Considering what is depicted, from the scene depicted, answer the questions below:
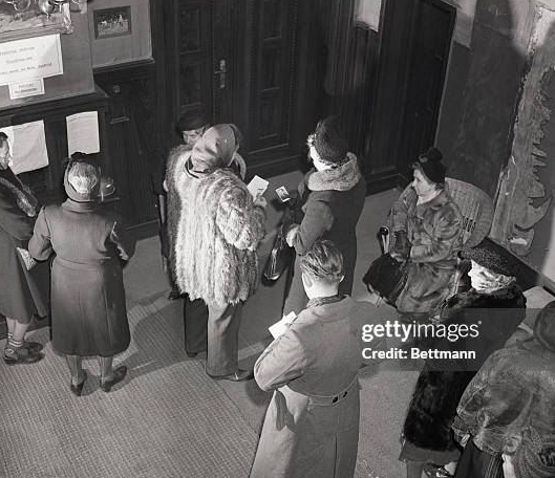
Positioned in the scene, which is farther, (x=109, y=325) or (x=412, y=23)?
(x=412, y=23)

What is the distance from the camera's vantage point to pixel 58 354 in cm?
530

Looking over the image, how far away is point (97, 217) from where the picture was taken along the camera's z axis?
168 inches

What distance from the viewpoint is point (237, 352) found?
17.0 feet

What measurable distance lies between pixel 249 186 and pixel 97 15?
182cm

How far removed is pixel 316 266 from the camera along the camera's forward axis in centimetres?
344

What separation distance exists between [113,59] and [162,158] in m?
0.87

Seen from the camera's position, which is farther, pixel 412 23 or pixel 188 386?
pixel 412 23

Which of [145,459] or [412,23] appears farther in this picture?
[412,23]

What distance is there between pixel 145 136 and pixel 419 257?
2.38 metres

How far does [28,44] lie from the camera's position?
5.02 meters

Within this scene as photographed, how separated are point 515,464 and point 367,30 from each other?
448 centimetres

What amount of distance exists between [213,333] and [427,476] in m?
1.52

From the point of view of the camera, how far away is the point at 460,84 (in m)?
6.17

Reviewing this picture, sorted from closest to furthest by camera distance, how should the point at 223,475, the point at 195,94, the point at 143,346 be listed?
the point at 223,475 → the point at 143,346 → the point at 195,94

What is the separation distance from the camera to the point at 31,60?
5.08m

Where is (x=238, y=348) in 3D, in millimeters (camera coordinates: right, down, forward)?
(-262, 740, 5451)

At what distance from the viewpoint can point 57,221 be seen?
168 inches

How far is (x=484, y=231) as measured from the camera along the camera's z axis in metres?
5.27

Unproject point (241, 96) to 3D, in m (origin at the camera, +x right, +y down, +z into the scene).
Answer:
(-0.30, -1.19, 6.78)

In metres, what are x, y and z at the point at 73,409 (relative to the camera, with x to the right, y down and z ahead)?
(-1.24, 1.04, 4.92)

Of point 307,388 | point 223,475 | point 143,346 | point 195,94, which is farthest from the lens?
point 195,94

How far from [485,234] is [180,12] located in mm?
2779
